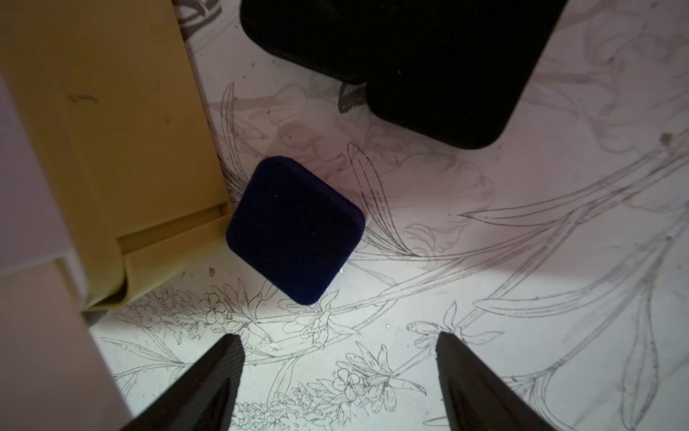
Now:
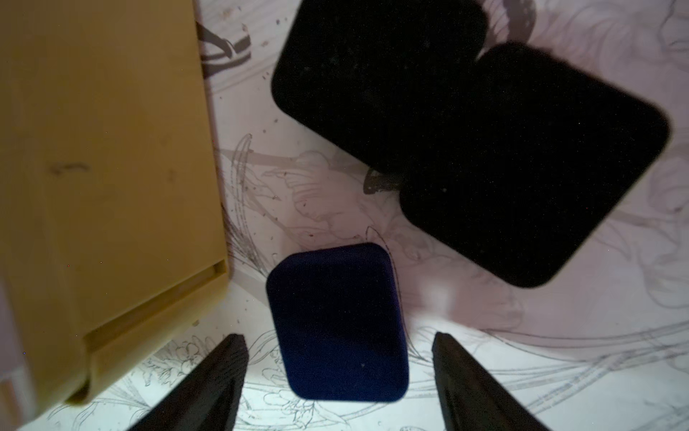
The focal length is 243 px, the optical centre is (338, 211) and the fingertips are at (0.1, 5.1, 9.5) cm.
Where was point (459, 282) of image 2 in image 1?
[434, 176]
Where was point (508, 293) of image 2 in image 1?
[478, 174]
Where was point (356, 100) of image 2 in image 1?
[313, 11]
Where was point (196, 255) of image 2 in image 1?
[198, 195]
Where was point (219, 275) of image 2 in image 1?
[225, 215]
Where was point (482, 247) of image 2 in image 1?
[438, 116]
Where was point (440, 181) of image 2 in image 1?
[395, 68]
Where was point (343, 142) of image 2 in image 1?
[315, 63]
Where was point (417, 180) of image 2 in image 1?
[377, 73]
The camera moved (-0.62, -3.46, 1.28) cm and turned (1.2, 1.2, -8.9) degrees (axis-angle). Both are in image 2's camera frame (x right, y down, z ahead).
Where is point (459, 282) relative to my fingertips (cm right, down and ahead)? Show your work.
Same point in image 1: (434, 176)
Lens distortion: small, but non-square pixels can throw off triangulation
Depth ≈ 10.3 cm
Right of the camera ≈ 5.1 cm
Down from the camera ≈ 2.8 cm
Offset = (right, down, depth) − fingertips = (5.1, 2.8, 10.3) − (0.1, 5.1, 9.5) = (5.0, -2.3, 0.8) cm
Between the fingers? no
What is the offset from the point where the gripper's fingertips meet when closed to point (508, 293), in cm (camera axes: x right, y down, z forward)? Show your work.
Same point in image 1: (478, 174)
Lens distortion: small, but non-square pixels can throw off triangulation
Depth ≈ 9.9 cm
Right of the camera ≈ 7.0 cm
Down from the camera ≈ 3.1 cm
Offset = (right, down, depth) − fingertips = (7.0, 3.1, 9.9) − (0.1, 5.1, 9.5) = (6.9, -2.0, 0.4) cm
Between the fingers? no
